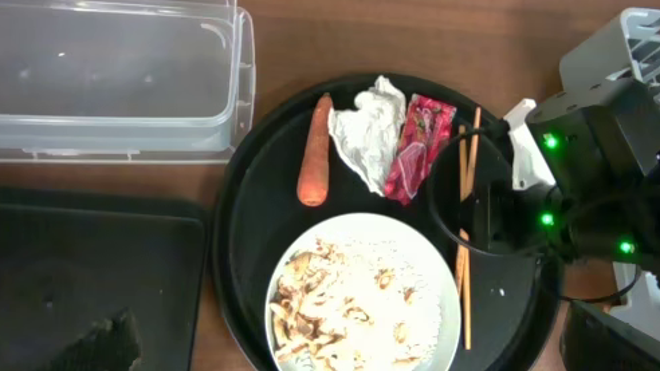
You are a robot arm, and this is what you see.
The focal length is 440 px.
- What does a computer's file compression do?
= It encodes data in fewer bits so that files take up less storage space.
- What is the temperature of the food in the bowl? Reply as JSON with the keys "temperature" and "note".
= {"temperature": null, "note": "The photo can't show how hot or cold the food is."}
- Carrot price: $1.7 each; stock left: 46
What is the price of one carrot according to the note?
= The note gives a price of $1.7 for each carrot.
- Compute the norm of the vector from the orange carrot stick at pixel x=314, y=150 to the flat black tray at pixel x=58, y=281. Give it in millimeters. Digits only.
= 264
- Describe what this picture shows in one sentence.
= A round black tray on a wooden surface holds a bowl of food, a carrot, a white paper-like item, a red wrapper and chopsticks, with a clear container and another dark tray to the left and a black robotic device with green lights to the right.
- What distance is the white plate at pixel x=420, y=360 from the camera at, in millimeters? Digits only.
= 417
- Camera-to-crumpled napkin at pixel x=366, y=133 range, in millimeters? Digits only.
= 469
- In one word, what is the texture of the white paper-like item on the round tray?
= Crumpled
